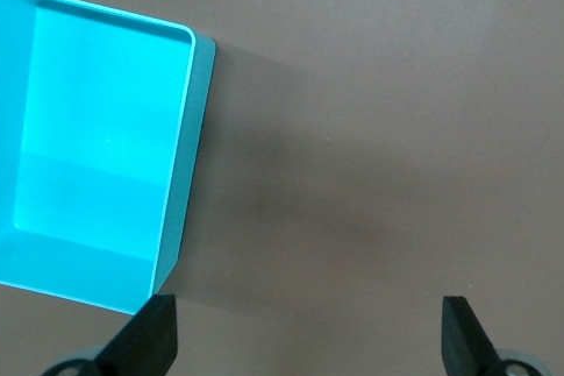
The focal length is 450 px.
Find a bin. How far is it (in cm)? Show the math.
Location: (79, 153)
Edges: (38, 291), (92, 5)
Apparent size = √((92 - 38)² + (291 - 5)²) = 291 px
Physical size ≈ 33.3 cm
Depth = focal length × physical size / apparent size = 450 × 33.3 / 291 = 51.5 cm
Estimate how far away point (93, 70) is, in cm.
55.1
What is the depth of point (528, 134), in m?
0.551
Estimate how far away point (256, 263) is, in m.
0.591
